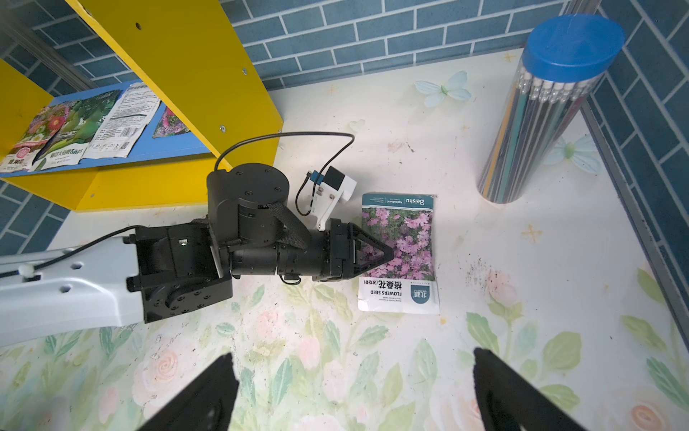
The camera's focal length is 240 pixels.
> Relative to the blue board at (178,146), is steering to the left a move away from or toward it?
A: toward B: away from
A
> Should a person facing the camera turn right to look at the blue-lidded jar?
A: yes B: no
B
